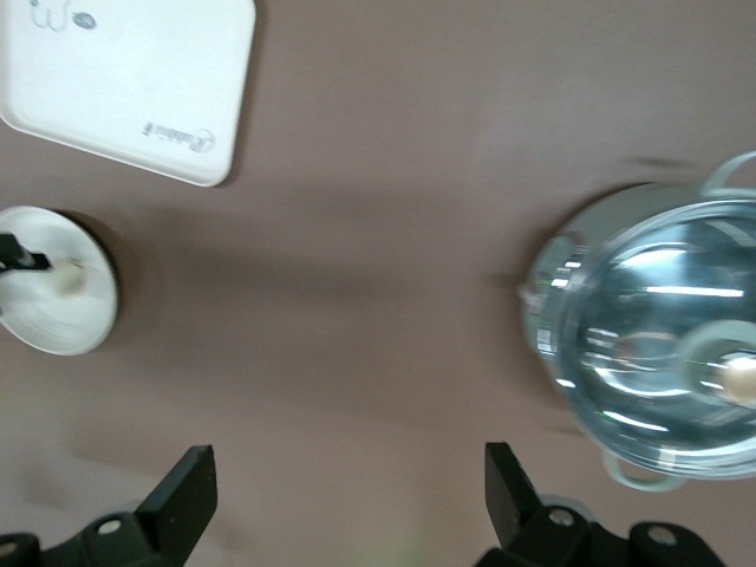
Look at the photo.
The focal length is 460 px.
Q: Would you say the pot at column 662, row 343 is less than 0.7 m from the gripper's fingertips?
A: yes
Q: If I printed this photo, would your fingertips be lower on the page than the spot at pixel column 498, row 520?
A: no
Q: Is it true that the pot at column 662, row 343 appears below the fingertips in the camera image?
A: no
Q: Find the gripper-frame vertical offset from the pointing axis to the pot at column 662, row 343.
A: down: 0.028 m
